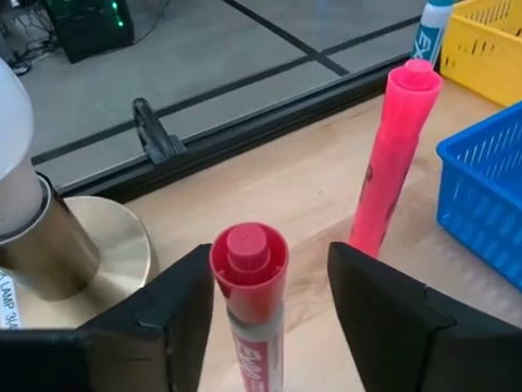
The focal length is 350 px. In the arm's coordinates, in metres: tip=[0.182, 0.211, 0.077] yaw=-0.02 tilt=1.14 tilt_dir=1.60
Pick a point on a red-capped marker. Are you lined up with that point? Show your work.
Red-capped marker: pixel (246, 288)
Going straight down, the gripper lands at: (285, 366)
Gap right in the image: about -0.007 m
Gap up in the image: about -0.024 m, ignoring height (the point only appears above the landing spot because of the viewpoint)
Image right, in the arm's axes = (cos(yaw), sin(yaw)) = (cos(-0.02), sin(-0.02)) = (1.000, -0.020)
Image up, in the arm's axes = (-sin(yaw), cos(yaw)) = (0.020, 1.000)
Move = gap right * image right + gap up * image up = -0.007 * (1.000, -0.020) + (-0.024) * (0.020, 1.000) = (-0.007, -0.024) m
Target = tip + move = (0.182, 0.211) + (-0.007, -0.024) = (0.175, 0.187) m
Distance to move = sqrt((-0.007)^2 + (-0.024)^2) = 0.025 m
Lined up (within 0.02 m)? 0.025 >= 0.02, so no
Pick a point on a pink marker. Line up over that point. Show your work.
Pink marker: pixel (387, 163)
Going straight down, the gripper lands at: (285, 366)
Gap right in the image: about 0.050 m
Gap up in the image: about 0.049 m
Image right, in the arm's axes = (cos(yaw), sin(yaw)) = (cos(-0.02), sin(-0.02)) = (1.000, -0.020)
Image up, in the arm's axes = (-sin(yaw), cos(yaw)) = (0.020, 1.000)
Move = gap right * image right + gap up * image up = 0.050 * (1.000, -0.020) + 0.049 * (0.020, 1.000) = (0.051, 0.048) m
Target = tip + move = (0.182, 0.211) + (0.051, 0.048) = (0.233, 0.259) m
Distance to move = sqrt(0.051^2 + 0.048^2) = 0.070 m
Lined up to begin with (within 0.02 m)? 0.070 >= 0.02, so no
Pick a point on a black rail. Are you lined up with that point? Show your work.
Black rail: pixel (232, 139)
Going straight down, the gripper lands at: (285, 366)
Gap right in the image: about -0.025 m
Gap up in the image: about 0.160 m
Image right, in the arm's axes = (cos(yaw), sin(yaw)) = (cos(-0.02), sin(-0.02)) = (1.000, -0.020)
Image up, in the arm's axes = (-sin(yaw), cos(yaw)) = (0.020, 1.000)
Move = gap right * image right + gap up * image up = -0.025 * (1.000, -0.020) + 0.160 * (0.020, 1.000) = (-0.022, 0.161) m
Target = tip + move = (0.182, 0.211) + (-0.022, 0.161) = (0.160, 0.372) m
Distance to move = sqrt((-0.022)^2 + 0.161^2) = 0.162 m
Lined up (within 0.02 m)? 0.162 >= 0.02, so no
